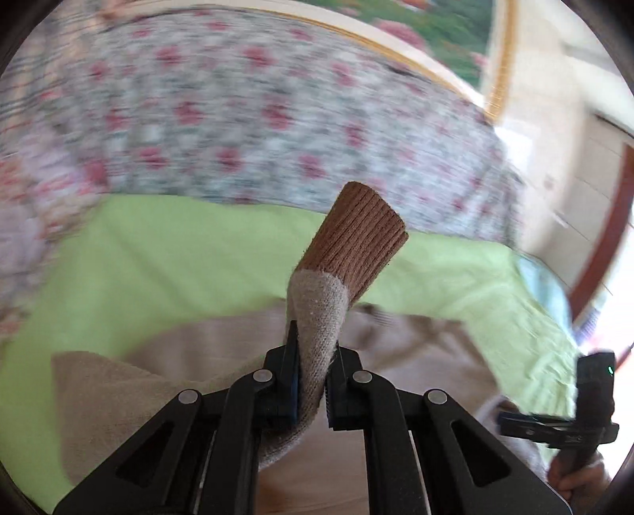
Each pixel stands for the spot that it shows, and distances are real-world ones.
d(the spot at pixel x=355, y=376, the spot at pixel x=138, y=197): 44.8cm
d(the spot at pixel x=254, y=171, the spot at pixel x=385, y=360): 37.6cm
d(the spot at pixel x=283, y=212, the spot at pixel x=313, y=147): 13.2cm
